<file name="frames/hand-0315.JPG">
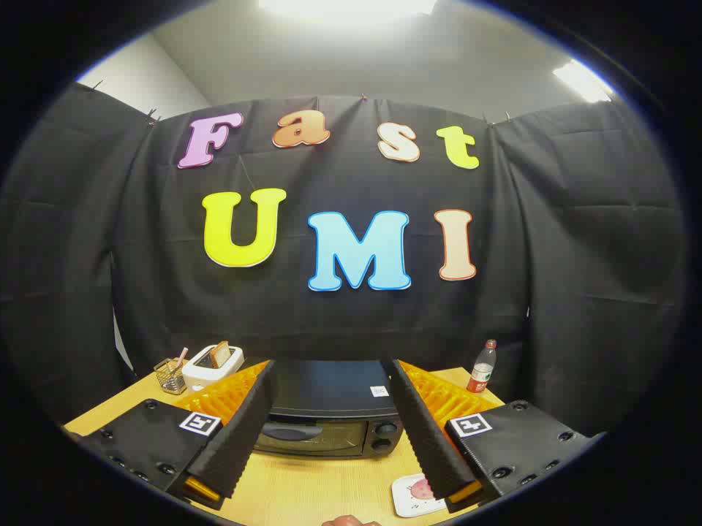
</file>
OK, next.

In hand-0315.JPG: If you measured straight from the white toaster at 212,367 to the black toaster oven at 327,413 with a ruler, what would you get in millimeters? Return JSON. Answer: {"answer_mm": 356}
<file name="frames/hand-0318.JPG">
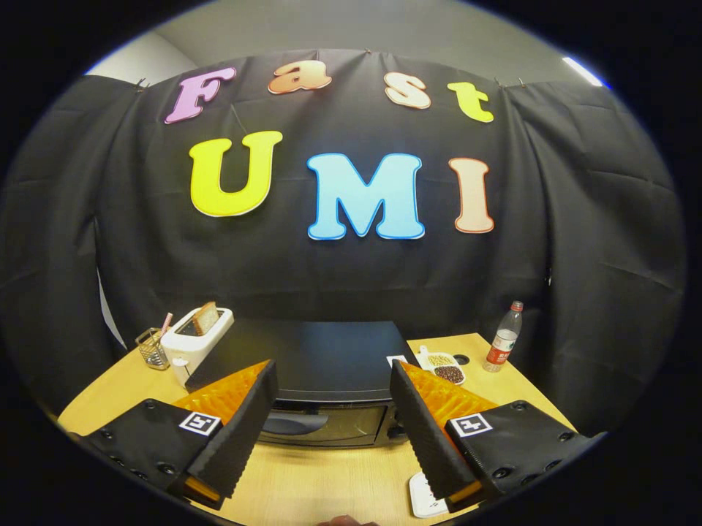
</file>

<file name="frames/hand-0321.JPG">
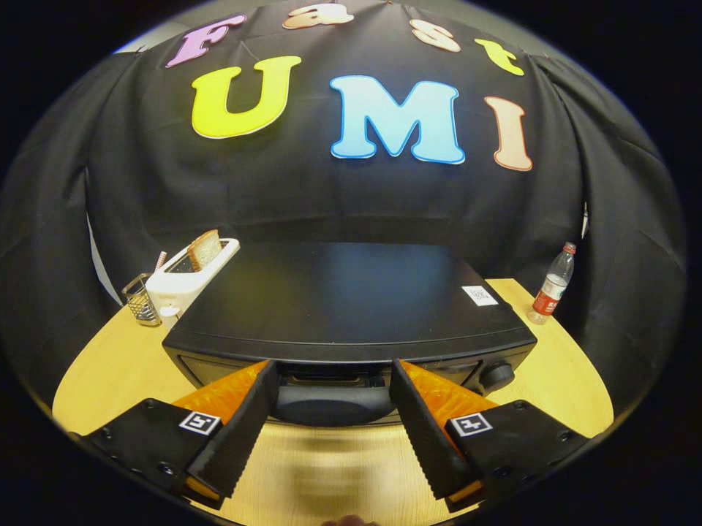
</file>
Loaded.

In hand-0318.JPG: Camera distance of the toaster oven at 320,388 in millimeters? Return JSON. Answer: {"answer_mm": 245}
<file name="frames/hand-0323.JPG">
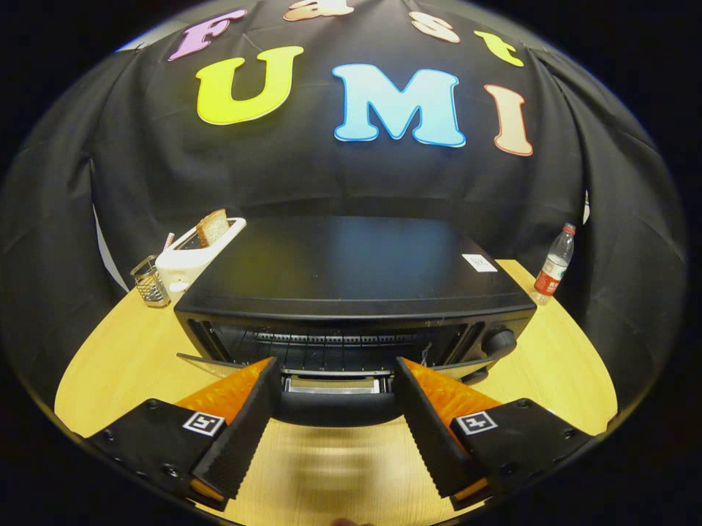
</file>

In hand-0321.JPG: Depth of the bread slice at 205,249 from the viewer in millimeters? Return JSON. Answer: {"answer_mm": 350}
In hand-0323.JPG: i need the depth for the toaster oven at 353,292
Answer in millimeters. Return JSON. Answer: {"answer_mm": 178}
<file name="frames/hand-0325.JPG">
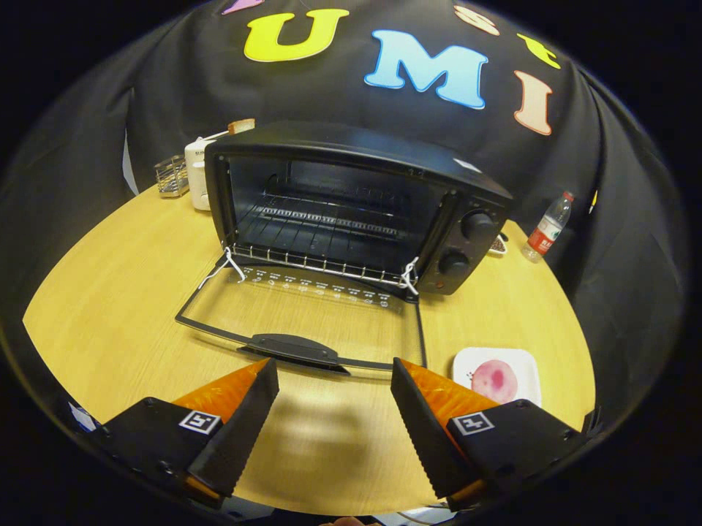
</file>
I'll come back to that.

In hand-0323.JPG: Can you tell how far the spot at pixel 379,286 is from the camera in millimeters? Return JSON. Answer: {"answer_mm": 187}
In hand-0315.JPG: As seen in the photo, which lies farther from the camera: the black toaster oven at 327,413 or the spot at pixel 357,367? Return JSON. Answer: {"answer": "spot at pixel 357,367"}
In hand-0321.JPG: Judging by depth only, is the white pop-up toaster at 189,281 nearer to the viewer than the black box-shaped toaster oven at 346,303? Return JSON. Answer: {"answer": false}
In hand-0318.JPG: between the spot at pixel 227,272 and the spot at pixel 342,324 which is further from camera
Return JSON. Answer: {"answer": "spot at pixel 227,272"}
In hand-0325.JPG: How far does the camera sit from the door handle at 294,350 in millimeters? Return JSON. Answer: {"answer_mm": 194}
